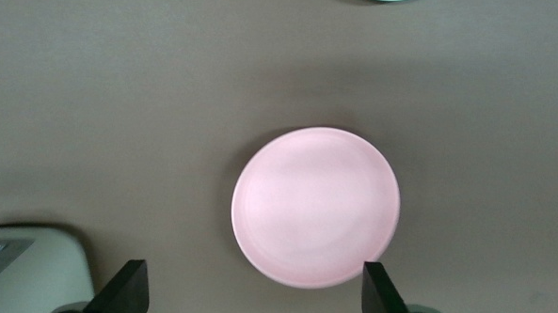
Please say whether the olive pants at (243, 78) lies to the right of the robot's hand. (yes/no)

I can't find the olive pants in this picture.

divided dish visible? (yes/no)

no

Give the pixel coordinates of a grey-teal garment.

No grey-teal garment in view, so I can't say.

What's the left-right separation from the fingertips to the pink plate at (316, 206)?

That's 5.8 centimetres to the right.

